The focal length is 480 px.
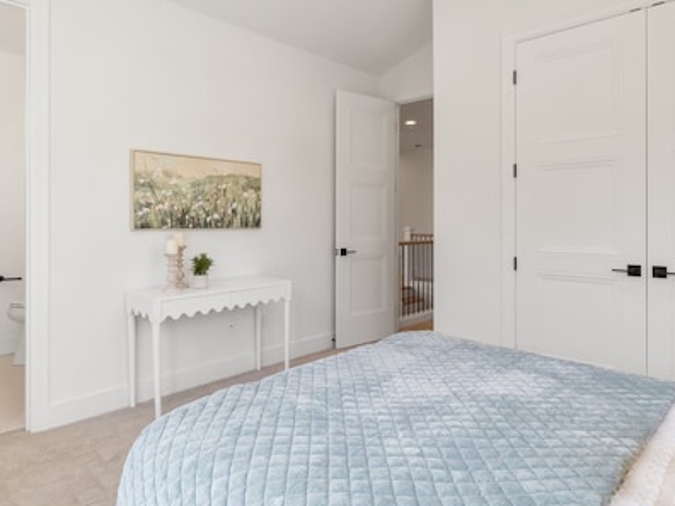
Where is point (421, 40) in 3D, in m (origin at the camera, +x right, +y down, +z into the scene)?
(0.77, -1.96, 4.27)

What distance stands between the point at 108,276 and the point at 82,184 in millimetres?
590

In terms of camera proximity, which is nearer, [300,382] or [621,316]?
[300,382]

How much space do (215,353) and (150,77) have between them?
202 centimetres

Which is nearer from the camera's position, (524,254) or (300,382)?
(300,382)

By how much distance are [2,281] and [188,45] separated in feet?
9.29

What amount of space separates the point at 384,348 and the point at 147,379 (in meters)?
1.96

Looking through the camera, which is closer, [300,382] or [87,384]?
[300,382]

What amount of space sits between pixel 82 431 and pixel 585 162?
3.29 metres

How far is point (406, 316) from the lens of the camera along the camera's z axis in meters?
5.84

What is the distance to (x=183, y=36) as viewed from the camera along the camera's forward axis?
3286 millimetres

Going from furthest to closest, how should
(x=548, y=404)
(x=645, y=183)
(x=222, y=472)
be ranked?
(x=645, y=183), (x=548, y=404), (x=222, y=472)

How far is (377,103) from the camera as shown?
4.56 meters

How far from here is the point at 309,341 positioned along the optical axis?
14.0 ft

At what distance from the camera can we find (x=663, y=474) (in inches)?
42.6

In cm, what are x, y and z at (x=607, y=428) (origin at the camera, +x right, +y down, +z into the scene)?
(70, 45, 127)

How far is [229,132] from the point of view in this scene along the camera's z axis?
3.61 m

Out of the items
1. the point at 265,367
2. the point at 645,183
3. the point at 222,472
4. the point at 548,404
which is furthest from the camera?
the point at 265,367

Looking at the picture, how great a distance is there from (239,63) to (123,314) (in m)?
2.04

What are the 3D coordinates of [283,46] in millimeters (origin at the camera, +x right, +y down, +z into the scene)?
(-455, -1746, 3929)

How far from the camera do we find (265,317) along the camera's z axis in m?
3.95

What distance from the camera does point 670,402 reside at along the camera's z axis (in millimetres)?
1477

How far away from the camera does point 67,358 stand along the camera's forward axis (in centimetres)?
287
